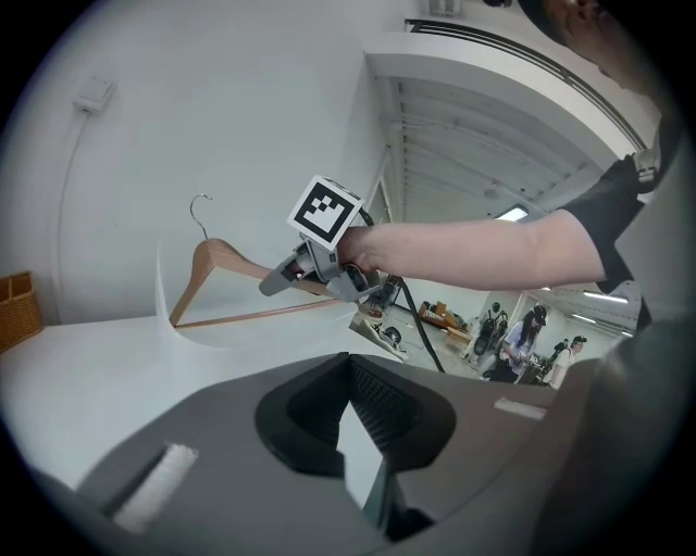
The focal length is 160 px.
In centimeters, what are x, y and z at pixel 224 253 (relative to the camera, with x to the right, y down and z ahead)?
(-19.6, -3.7, 22.5)

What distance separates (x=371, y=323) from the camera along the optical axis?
2.40 m

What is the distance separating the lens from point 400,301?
4.69 metres

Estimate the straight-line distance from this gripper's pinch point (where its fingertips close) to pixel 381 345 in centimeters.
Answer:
217.9

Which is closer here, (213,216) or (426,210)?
(213,216)

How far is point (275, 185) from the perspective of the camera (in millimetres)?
648

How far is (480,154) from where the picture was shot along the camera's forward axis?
1.27 m

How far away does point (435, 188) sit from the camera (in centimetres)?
242.8

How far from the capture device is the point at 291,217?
0.556 ft

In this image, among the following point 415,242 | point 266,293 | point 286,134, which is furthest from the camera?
point 286,134

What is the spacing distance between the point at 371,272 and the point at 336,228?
0.08 metres

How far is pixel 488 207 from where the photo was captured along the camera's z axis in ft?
6.87

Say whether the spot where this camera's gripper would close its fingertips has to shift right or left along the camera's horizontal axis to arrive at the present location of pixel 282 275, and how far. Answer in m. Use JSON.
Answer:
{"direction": "left", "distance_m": 0.096}

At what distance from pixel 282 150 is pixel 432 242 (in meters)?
0.76

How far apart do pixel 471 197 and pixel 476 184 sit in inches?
15.14

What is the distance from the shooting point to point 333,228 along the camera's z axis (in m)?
0.17

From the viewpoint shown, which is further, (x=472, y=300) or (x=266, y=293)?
(x=472, y=300)

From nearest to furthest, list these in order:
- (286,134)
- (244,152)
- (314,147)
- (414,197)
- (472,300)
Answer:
1. (244,152)
2. (286,134)
3. (314,147)
4. (414,197)
5. (472,300)

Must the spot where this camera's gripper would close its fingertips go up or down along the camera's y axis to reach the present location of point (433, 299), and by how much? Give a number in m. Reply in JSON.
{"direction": "down", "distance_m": 0.609}

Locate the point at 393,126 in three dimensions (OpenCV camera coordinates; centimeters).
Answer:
(45.2, -150.2, 126.3)

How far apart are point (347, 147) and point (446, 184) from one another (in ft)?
6.61

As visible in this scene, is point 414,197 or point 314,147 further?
point 414,197

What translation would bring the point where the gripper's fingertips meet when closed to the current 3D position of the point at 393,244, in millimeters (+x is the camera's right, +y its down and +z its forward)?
(46, -91, 78)

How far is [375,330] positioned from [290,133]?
2267mm

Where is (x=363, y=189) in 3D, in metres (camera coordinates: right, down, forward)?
(0.167, -0.912, 1.584)

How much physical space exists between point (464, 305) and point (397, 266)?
5458 mm

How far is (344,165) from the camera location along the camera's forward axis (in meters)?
1.07
